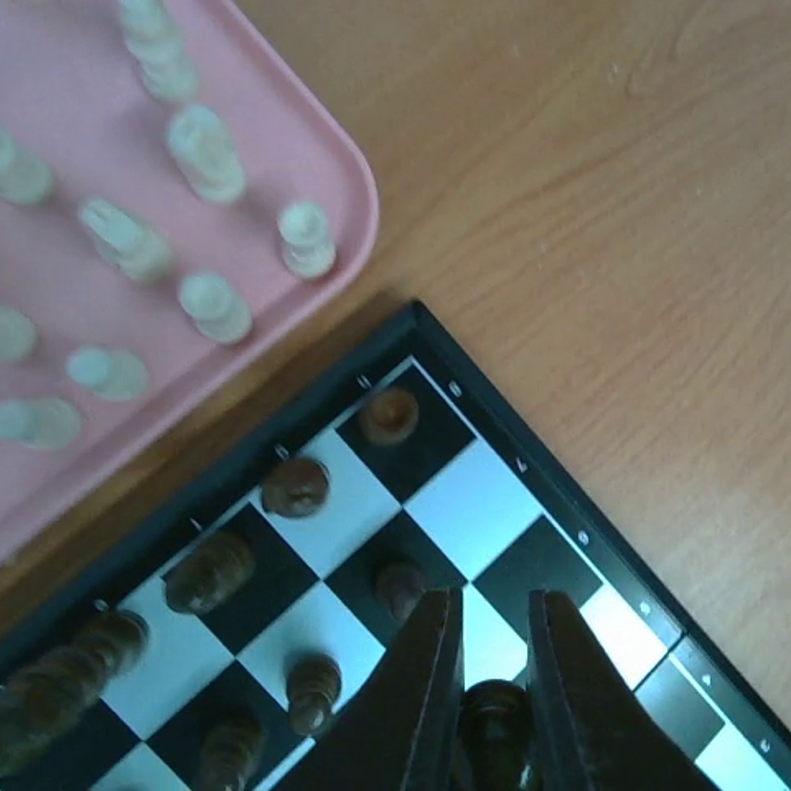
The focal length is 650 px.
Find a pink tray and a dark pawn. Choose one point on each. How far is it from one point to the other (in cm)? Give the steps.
Pink tray: pixel (55, 73), depth ≈ 19.8 cm
Dark pawn: pixel (397, 584), depth ≈ 19.0 cm
Difference across the image ≈ 18.9 cm
Depth difference = 19.8 - 19.0 = 0.8 cm
Distance = √(difference across the image² + depth difference²) = √(18.9² + 0.8²) = 18.9 cm
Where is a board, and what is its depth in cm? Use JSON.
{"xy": [468, 501], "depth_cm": 20.1}
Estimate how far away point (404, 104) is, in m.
0.223
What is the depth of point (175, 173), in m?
0.203
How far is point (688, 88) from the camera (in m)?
0.249
